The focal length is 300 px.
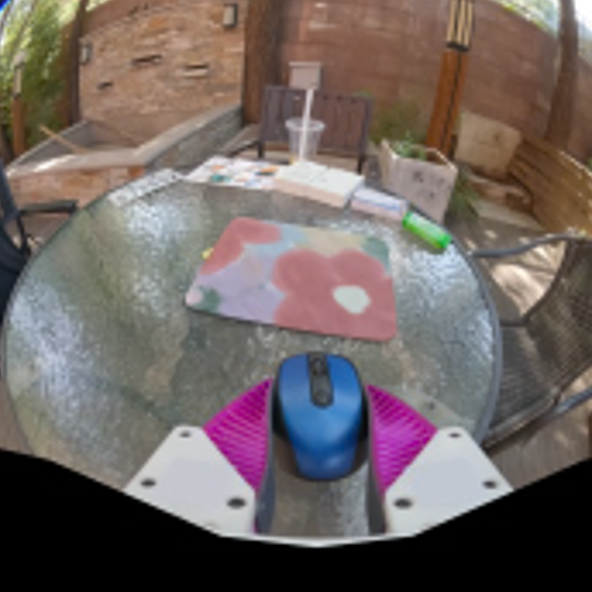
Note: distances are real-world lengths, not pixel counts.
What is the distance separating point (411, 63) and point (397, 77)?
245 millimetres

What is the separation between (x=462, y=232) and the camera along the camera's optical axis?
6.415 feet

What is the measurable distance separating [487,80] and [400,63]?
1.039 meters

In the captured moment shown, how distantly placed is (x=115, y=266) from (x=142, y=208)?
0.174 m

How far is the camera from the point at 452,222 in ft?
6.770

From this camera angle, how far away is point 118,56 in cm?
226.7

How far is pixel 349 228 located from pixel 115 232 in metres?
0.407

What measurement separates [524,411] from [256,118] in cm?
327.8

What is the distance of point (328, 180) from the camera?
1.842 feet

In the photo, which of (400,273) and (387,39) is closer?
(400,273)

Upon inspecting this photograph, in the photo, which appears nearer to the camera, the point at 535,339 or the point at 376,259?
the point at 376,259

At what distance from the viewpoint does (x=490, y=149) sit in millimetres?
2643

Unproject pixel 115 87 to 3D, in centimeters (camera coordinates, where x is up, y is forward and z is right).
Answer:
(258.2, 258.7, -241.3)

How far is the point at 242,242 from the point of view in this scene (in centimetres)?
43.9

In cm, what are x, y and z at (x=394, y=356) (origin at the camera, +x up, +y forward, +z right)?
(-6.7, 31.2, 10.6)

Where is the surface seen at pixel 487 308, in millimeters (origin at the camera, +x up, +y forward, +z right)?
(-22, 371, 273)

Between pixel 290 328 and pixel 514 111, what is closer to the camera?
pixel 290 328

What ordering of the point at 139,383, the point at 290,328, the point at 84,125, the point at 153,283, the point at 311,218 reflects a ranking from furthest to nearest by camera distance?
the point at 84,125, the point at 311,218, the point at 153,283, the point at 290,328, the point at 139,383

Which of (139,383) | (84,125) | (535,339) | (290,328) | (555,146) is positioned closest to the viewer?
(139,383)

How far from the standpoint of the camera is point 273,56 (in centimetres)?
241.4

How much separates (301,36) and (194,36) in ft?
3.915

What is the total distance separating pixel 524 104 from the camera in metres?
2.188

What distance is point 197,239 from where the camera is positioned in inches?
17.45
